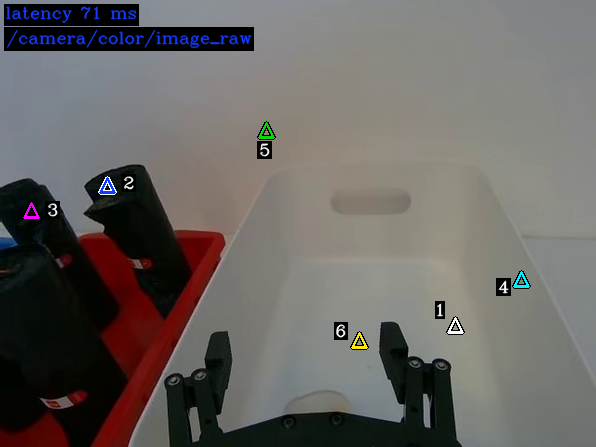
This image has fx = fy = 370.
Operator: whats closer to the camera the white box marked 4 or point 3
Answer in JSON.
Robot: {"answer": "white box marked 4"}
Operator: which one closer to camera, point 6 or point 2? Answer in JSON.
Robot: {"answer": "point 2"}
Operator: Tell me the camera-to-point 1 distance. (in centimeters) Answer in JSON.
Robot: {"answer_cm": 31.9}
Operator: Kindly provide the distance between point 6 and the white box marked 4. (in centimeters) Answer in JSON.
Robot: {"answer_cm": 14.6}
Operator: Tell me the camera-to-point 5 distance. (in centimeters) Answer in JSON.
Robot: {"answer_cm": 40.1}
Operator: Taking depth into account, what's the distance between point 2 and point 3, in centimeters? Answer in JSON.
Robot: {"answer_cm": 8.2}
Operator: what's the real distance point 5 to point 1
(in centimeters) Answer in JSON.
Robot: {"answer_cm": 26.9}
